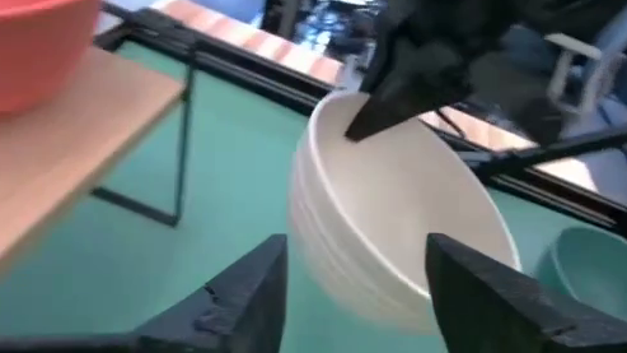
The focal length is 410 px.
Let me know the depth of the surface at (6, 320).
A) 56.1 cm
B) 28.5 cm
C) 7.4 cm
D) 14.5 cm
B
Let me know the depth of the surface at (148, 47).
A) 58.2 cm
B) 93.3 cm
A
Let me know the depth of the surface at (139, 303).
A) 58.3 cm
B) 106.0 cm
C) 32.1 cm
C
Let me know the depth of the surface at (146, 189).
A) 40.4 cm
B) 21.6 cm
A
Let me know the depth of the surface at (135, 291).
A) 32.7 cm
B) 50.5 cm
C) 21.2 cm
A
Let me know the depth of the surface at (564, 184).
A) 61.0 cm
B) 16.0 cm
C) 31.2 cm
A
